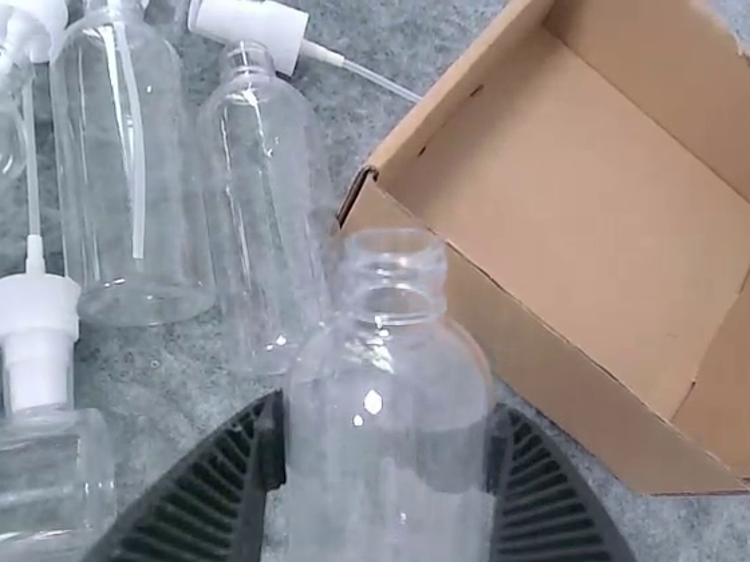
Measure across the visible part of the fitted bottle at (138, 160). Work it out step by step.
Real size ≈ 4.7 cm
Edge pixels: (59, 170), (196, 153)
Apparent size = √((196 - 59)² + (170 - 153)²) = 138 px
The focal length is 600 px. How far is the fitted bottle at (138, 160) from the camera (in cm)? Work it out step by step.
Distance from the camera = focal length × real size / apparent size = 600 × 4.7 / 138 = 20.4 cm
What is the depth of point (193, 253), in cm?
21.3
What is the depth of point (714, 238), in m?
0.278
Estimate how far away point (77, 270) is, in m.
0.196
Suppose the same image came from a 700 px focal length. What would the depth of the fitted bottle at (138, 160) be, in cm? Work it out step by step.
Distance from the camera = focal length × real size / apparent size = 700 × 4.7 / 138 = 23.8 cm
